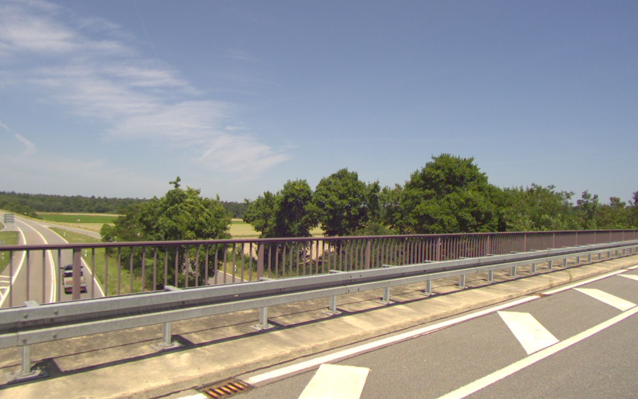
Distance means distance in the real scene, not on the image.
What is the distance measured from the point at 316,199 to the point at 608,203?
28.3 meters

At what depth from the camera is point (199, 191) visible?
3853cm

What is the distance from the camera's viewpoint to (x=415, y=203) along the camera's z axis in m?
46.3

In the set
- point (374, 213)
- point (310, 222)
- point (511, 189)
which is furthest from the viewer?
point (310, 222)

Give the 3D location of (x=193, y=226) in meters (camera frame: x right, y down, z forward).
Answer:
(-9.22, 1.90, 32.07)

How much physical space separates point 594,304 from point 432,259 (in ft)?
9.45

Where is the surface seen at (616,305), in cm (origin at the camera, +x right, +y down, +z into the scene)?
(524, 181, 820)

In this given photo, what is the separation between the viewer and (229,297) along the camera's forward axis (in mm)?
39799

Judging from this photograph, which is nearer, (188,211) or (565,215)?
(188,211)

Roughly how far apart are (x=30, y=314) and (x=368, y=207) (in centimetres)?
3484

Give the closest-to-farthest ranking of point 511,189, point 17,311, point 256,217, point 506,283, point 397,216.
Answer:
point 506,283 < point 17,311 < point 511,189 < point 397,216 < point 256,217

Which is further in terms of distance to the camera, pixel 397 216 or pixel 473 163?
pixel 397 216

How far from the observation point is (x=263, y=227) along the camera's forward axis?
209 ft

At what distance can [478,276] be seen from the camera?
10.8 m

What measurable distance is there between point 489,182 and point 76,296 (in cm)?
3950

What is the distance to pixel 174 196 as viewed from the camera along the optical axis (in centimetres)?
3578

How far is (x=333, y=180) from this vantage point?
5067cm

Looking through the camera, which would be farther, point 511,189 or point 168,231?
point 511,189

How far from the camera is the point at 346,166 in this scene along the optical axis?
2090 inches

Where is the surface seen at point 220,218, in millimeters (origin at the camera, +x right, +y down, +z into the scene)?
(-7456, 1387, 33376)

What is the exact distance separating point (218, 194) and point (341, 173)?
21.9m

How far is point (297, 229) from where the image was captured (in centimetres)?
5519

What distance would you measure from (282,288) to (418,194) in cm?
1605
